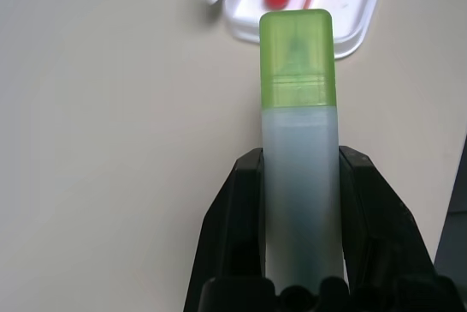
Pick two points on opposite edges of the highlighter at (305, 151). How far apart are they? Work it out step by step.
Physical span ≈ 2.3 cm
Edge pixels: (263, 153), (337, 151)
Apparent span = √((337 − 263)² + (153 − 151)²) = 74 px
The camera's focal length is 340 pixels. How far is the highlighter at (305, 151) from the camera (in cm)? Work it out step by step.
Distance from the camera = focal length × physical span / apparent span = 340 × 2.3 / 74 = 10.6 cm
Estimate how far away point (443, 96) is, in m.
0.191
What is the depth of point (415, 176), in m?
0.177
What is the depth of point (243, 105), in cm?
19.7
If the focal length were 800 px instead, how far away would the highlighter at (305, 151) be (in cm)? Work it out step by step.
Distance from the camera = focal length × physical span / apparent span = 800 × 2.3 / 74 = 24.9 cm
